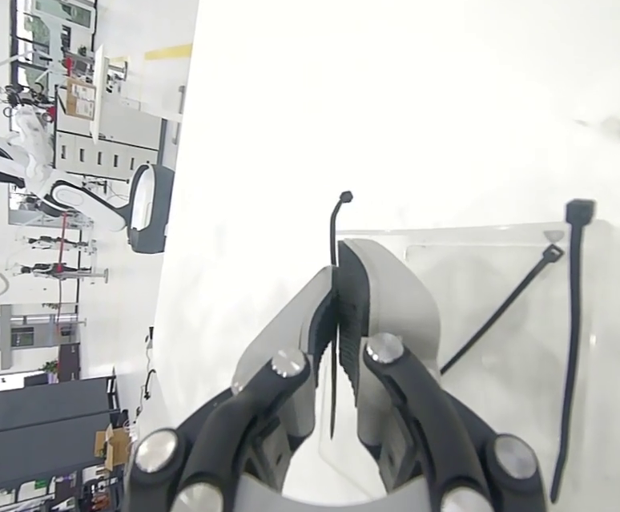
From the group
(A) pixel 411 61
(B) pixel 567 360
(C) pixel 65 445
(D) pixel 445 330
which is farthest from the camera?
(C) pixel 65 445

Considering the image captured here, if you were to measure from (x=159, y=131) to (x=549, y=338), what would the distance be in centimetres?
374.8

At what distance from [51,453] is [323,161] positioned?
501.7cm

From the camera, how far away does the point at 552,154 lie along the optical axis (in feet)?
0.379

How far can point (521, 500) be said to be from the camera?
59 mm

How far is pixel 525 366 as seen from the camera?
11.6 centimetres

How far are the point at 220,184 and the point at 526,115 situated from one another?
0.298 m

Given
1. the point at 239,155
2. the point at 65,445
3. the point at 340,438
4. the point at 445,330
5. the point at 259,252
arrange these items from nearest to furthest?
1. the point at 445,330
2. the point at 340,438
3. the point at 259,252
4. the point at 239,155
5. the point at 65,445

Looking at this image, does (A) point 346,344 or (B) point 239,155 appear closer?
(A) point 346,344

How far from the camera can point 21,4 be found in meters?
5.038

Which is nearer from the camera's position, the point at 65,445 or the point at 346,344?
the point at 346,344

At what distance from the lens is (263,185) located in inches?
11.42

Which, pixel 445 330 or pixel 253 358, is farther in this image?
pixel 445 330

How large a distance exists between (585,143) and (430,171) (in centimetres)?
6.0

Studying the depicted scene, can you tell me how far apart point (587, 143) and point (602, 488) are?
104 millimetres

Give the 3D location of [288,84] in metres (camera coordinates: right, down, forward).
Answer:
(-0.015, -0.128, 0.269)

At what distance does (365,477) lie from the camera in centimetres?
17.5

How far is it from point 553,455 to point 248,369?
10.2 centimetres

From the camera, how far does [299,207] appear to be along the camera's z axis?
0.799ft

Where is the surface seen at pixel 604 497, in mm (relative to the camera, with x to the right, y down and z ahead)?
(86, 70, 96)

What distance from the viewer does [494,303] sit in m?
0.127

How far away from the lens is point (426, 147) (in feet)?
0.524

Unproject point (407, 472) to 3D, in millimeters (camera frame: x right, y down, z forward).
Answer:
(20, 45, 72)
